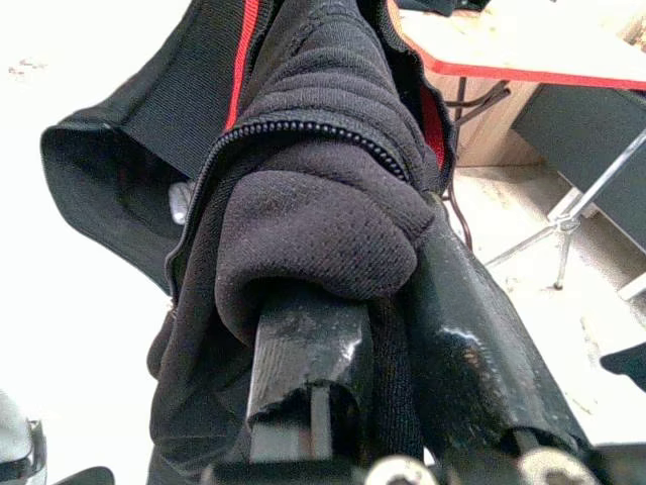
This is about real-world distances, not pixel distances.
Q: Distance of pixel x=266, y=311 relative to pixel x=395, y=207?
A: around 0.024 metres
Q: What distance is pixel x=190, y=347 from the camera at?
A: around 0.100 metres
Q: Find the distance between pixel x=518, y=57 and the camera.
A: around 0.593 metres
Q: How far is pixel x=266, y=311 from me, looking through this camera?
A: around 0.059 metres
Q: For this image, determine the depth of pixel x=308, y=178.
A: around 0.061 metres
